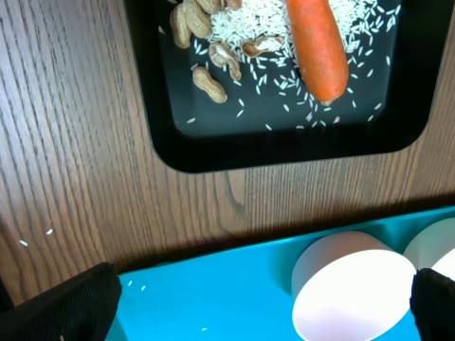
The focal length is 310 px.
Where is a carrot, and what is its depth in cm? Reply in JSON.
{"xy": [318, 44], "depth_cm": 18.6}
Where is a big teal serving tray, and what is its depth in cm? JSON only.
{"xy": [213, 296], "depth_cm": 30.1}
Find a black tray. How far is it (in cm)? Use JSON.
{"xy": [226, 142], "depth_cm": 22.9}
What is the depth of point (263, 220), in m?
0.276
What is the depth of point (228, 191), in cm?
25.6
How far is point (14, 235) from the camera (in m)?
0.236
